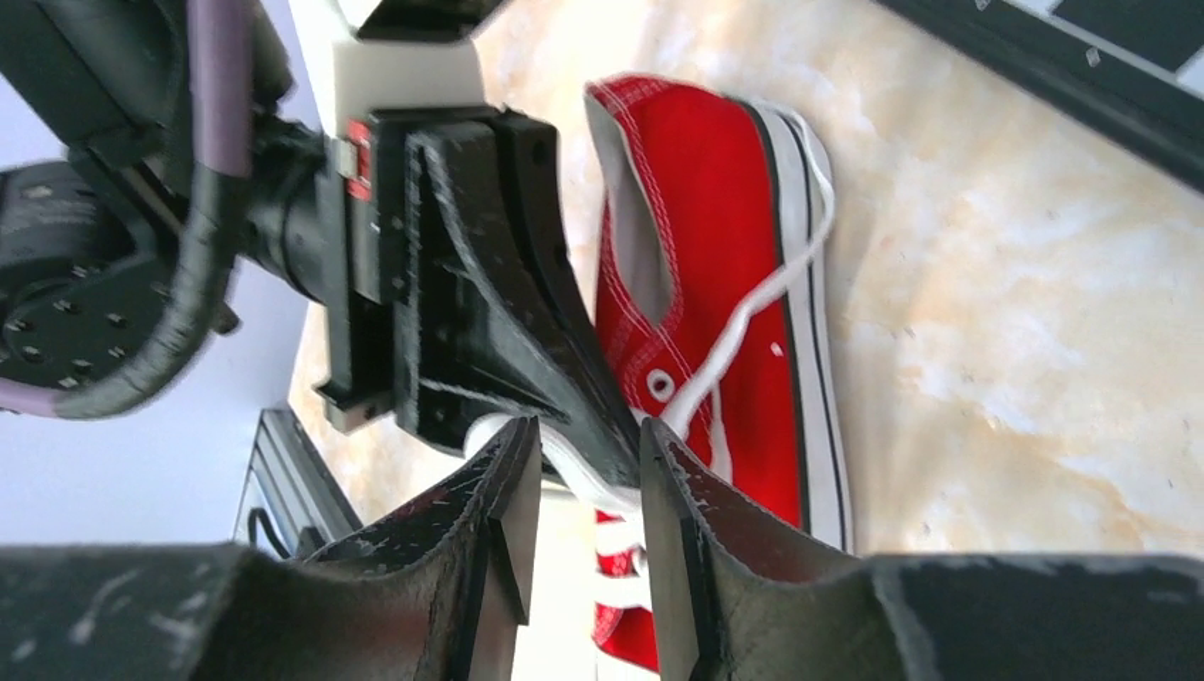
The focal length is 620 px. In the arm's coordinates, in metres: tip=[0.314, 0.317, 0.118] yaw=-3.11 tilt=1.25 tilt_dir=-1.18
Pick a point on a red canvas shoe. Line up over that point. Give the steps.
Red canvas shoe: pixel (716, 173)
Where the gripper would land: (741, 442)
Offset right in the image ≈ 0.001 m
Offset up in the image ≈ 0.089 m
Image right, in the arm's axes = (cos(yaw), sin(yaw)) = (cos(-3.11), sin(-3.11)) = (-1.000, -0.032)
Image up, in the arm's axes = (-sin(yaw), cos(yaw)) = (0.032, -1.000)
Move = offset right × image right + offset up × image up = 0.001 × (-1.000, -0.032) + 0.089 × (0.032, -1.000) = (0.002, -0.089) m
Goal = tip + move = (0.314, 0.317) + (0.002, -0.089) = (0.316, 0.228) m
Length of the move = √(0.002² + (-0.089)²) = 0.089 m
Lined up before moving (within 0.02 m)? 0.089 ≥ 0.02, so no
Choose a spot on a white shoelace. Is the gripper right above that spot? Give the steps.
White shoelace: pixel (625, 592)
Where the gripper would land: (741, 442)
Offset right in the image ≈ -0.044 m
Offset up in the image ≈ -0.048 m
Image right, in the arm's axes = (cos(yaw), sin(yaw)) = (cos(-3.11), sin(-3.11)) = (-1.000, -0.032)
Image up, in the arm's axes = (-sin(yaw), cos(yaw)) = (0.032, -1.000)
Move = offset right × image right + offset up × image up = -0.044 × (-1.000, -0.032) + (-0.048) × (0.032, -1.000) = (0.042, 0.049) m
Goal = tip + move = (0.314, 0.317) + (0.042, 0.049) = (0.356, 0.366) m
Length of the move = √(0.042² + 0.049²) = 0.065 m
Lined up (within 0.02 m)? 0.065 ≥ 0.02, so no
